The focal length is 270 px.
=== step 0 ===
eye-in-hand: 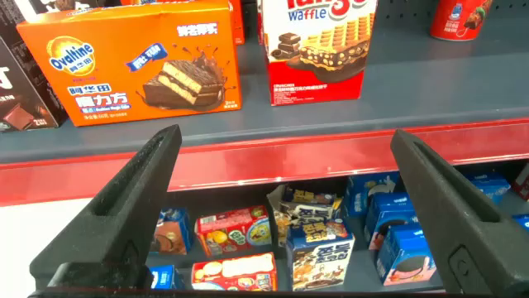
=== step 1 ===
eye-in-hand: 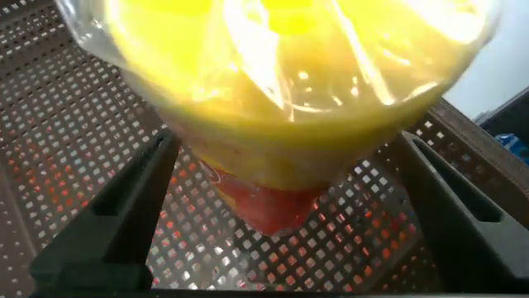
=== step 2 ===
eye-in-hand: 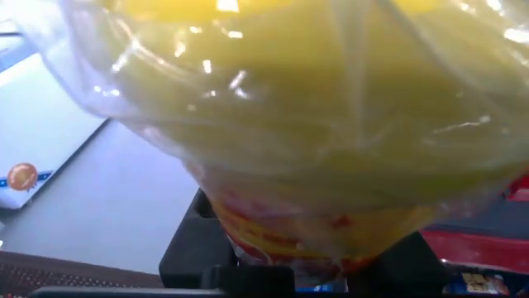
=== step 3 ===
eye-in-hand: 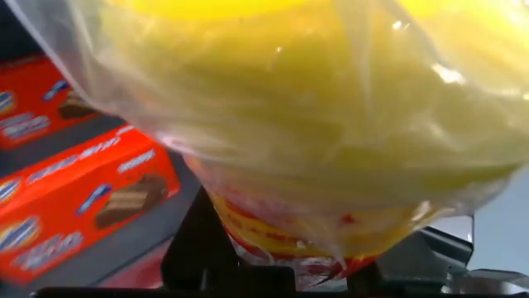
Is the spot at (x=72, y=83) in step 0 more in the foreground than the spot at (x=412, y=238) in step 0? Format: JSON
{"result": true}

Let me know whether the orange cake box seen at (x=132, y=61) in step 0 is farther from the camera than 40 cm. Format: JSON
{"result": false}

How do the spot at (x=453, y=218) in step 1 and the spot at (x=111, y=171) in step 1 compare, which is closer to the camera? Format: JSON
{"result": "spot at (x=453, y=218) in step 1"}

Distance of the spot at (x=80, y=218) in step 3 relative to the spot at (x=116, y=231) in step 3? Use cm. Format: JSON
{"result_cm": 4.7}

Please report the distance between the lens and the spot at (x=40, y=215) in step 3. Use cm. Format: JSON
{"result_cm": 24.0}

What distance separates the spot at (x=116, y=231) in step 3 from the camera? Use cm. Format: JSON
{"result_cm": 30.9}

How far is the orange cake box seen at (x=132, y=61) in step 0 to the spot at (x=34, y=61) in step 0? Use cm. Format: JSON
{"result_cm": 9.6}

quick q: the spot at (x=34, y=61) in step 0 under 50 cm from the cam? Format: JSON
{"result": true}

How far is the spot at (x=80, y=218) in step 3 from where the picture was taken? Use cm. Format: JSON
{"result_cm": 27.1}

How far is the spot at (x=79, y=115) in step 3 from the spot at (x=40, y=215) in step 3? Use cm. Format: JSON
{"result_cm": 21.8}

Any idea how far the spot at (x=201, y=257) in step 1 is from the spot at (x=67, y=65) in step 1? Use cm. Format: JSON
{"result_cm": 23.6}

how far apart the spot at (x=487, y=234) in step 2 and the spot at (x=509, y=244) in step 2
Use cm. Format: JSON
{"result_cm": 2.5}

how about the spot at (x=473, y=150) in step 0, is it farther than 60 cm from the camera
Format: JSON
{"result": false}

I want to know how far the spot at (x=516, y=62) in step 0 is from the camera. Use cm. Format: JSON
{"result_cm": 36.1}

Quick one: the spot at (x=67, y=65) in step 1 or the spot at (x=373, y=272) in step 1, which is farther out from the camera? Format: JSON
{"result": "spot at (x=67, y=65) in step 1"}

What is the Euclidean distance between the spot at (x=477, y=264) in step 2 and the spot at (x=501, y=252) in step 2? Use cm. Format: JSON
{"result_cm": 2.9}

